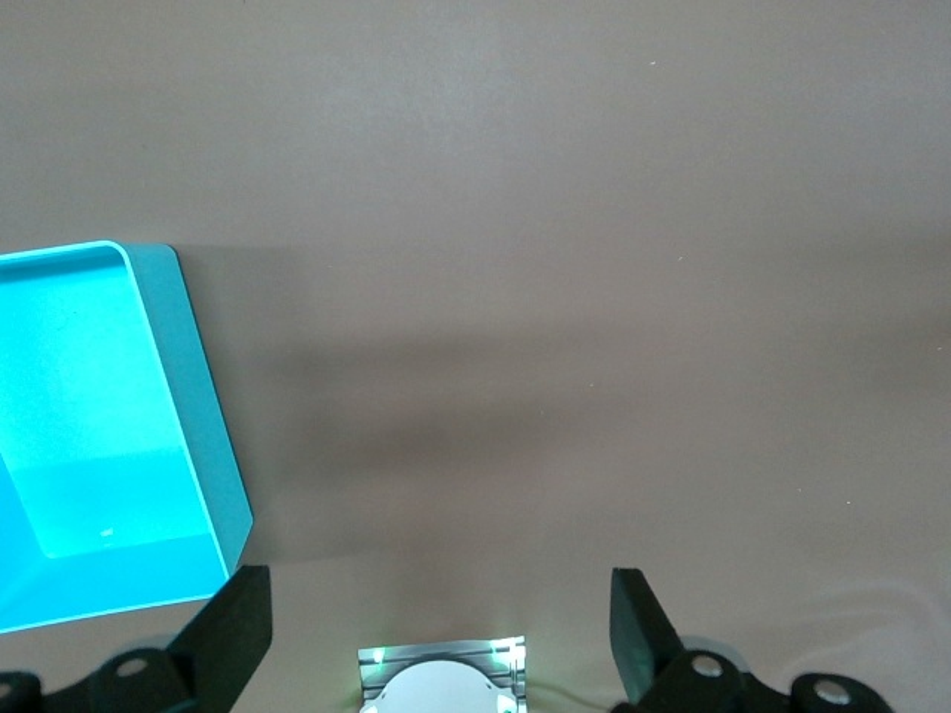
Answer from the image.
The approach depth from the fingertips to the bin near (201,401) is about 14.4 inches.
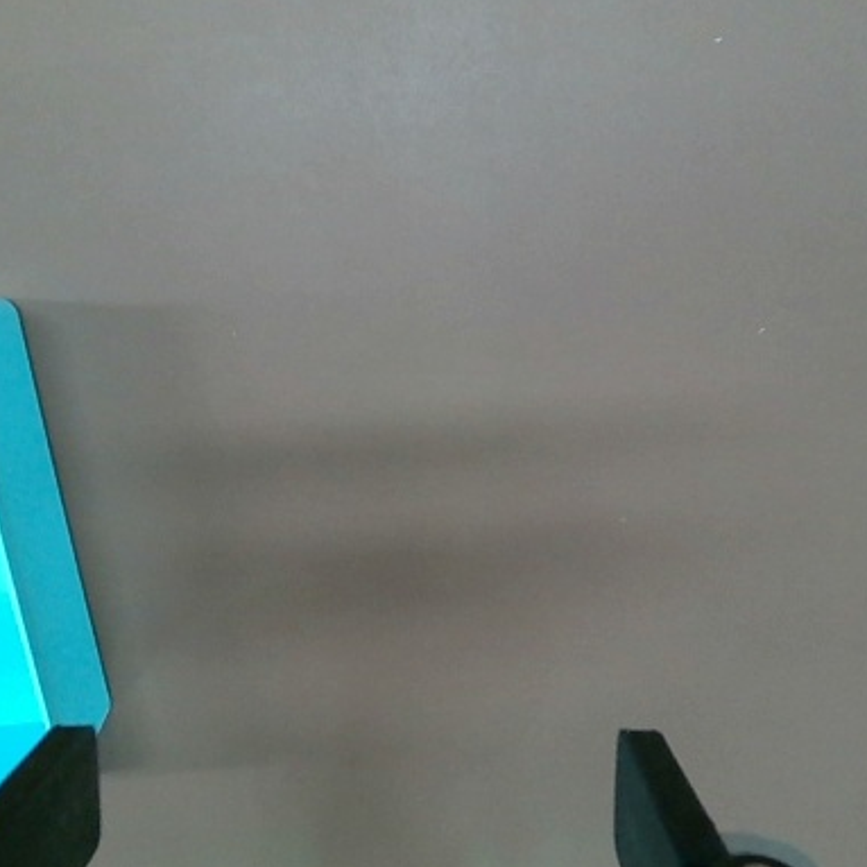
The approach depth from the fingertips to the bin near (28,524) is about 14.6 inches.
